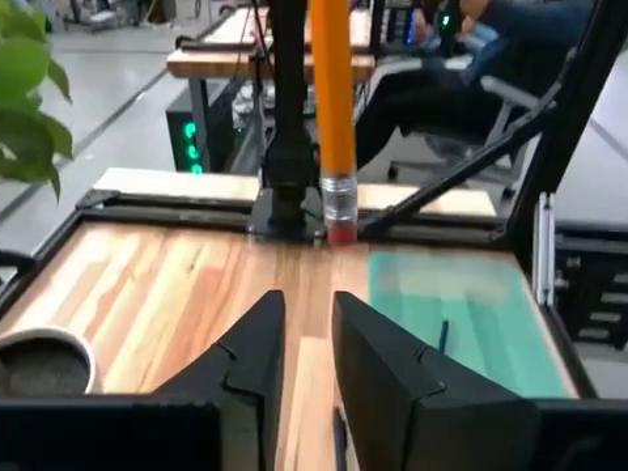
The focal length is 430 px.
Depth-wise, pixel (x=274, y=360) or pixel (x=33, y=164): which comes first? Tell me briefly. pixel (x=274, y=360)
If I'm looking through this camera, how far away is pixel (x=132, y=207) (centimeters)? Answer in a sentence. It's 74.0 centimeters away.
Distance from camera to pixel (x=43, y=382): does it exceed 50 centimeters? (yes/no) no
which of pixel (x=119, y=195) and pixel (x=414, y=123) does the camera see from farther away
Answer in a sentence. I think pixel (x=414, y=123).
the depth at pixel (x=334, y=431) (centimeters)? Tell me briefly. 44.4 centimeters.
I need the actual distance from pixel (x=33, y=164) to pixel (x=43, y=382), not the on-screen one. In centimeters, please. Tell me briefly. About 22.6 centimeters, straight-line.
